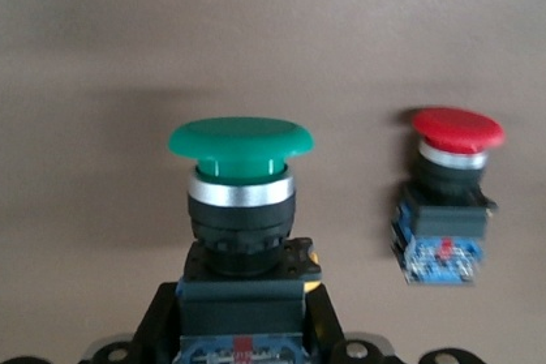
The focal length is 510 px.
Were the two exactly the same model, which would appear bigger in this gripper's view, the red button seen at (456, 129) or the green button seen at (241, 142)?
the green button
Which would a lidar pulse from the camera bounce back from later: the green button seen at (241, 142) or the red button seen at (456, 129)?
the red button
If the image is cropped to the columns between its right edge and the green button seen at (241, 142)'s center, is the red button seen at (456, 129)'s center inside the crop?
yes
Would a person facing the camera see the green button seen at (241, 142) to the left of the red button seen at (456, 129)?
no
